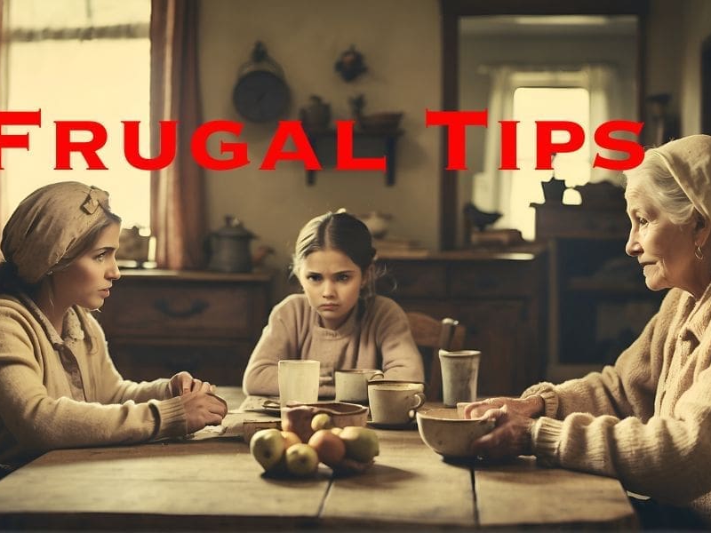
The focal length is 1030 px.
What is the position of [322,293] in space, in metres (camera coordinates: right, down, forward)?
(-0.10, 0.08, 3.06)

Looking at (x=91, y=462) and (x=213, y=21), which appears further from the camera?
(x=213, y=21)

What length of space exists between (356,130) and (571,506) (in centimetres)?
392

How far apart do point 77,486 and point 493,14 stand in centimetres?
440

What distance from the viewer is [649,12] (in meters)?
5.57

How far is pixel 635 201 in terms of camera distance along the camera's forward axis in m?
2.23

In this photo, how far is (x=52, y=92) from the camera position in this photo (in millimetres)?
5513

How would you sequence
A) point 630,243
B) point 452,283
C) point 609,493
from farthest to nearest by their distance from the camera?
point 452,283, point 630,243, point 609,493

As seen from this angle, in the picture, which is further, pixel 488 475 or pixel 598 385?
pixel 598 385

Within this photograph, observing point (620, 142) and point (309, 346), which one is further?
point (620, 142)

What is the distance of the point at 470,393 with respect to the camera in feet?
8.22

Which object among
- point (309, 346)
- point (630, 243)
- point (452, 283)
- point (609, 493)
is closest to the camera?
point (609, 493)

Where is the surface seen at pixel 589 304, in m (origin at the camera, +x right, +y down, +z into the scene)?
(1.21, 0.20, 5.39)

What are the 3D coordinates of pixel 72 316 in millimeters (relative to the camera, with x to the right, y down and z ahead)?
(-701, 124, 2525)

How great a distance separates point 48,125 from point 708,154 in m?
4.20

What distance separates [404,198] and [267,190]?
735mm

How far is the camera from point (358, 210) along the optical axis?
5498 mm

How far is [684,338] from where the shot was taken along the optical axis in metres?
2.16

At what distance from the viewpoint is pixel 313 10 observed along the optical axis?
5511 mm

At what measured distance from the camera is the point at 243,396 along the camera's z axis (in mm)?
2849

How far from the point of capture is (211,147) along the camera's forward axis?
18.0ft

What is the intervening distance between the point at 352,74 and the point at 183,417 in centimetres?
361

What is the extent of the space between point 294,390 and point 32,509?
0.93 m
